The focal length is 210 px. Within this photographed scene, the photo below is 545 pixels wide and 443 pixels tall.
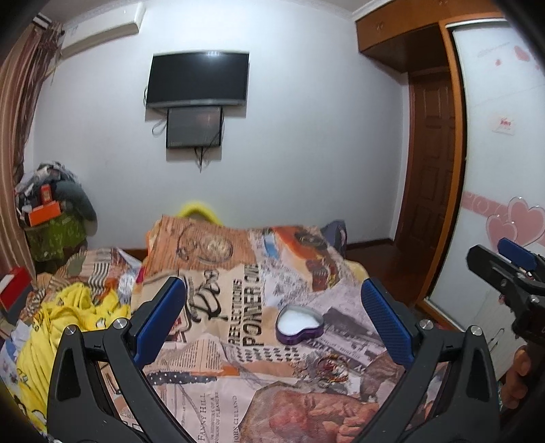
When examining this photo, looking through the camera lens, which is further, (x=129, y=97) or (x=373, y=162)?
(x=373, y=162)

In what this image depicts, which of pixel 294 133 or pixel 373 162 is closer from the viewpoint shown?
pixel 294 133

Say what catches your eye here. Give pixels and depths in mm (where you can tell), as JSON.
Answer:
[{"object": "jewelry", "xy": [328, 369], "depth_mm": 289}, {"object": "tin", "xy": [299, 323], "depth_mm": 396}, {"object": "bed", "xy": [238, 402]}]

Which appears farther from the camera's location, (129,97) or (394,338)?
(129,97)

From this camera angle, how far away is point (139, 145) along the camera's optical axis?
122.9cm

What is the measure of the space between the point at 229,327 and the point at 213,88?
1.437m

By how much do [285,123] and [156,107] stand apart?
98.0 cm

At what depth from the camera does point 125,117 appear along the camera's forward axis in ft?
3.677

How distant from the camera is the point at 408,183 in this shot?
74.09 inches

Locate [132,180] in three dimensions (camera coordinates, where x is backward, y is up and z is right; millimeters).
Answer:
(-1288, 291, -1052)

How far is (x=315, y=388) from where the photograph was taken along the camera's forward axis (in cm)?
24.9

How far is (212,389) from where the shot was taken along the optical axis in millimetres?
221

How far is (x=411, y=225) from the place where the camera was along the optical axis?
6.135 ft

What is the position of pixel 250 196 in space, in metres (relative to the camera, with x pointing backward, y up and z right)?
(-1.604, 0.180, -0.173)

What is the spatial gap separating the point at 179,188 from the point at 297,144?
38.02 inches

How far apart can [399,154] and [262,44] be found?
175.1cm

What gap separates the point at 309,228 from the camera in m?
1.016

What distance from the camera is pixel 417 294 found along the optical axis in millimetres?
1331
